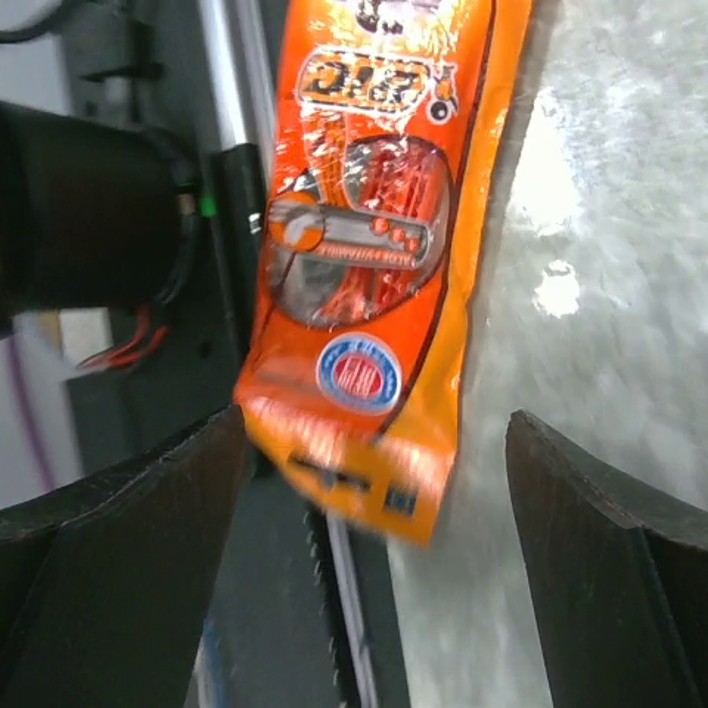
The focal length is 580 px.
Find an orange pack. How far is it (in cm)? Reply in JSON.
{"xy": [396, 95], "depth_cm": 14.4}
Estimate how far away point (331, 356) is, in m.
0.165
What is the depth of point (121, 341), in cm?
23.5
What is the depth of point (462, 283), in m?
0.157
